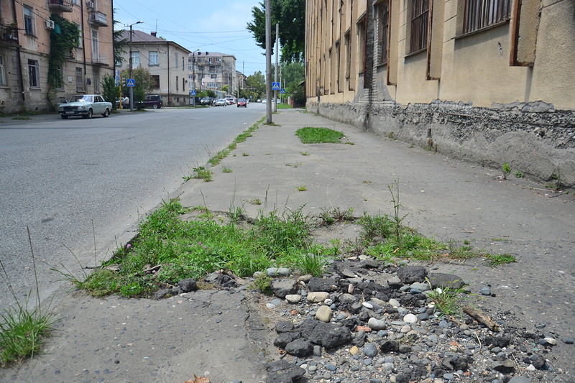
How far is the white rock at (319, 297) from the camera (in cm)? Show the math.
Endpoints: (306, 297), (329, 297)
Actual size: about 14.4 cm
Size in the image = 329 - 306 = 23 px
Focal length: about 470 px
Depth = focal length * actual size / size in the image = 470 * 14.4 / 23 = 294.3 cm
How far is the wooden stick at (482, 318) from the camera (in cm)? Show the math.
Endpoints: (464, 306), (500, 331)
Actual size: about 25.3 cm
Size in the image = sqrt((500 - 464)^2 + (331 - 306)^2) = 44 px
Depth = focal length * actual size / size in the image = 470 * 25.3 / 44 = 270.2 cm
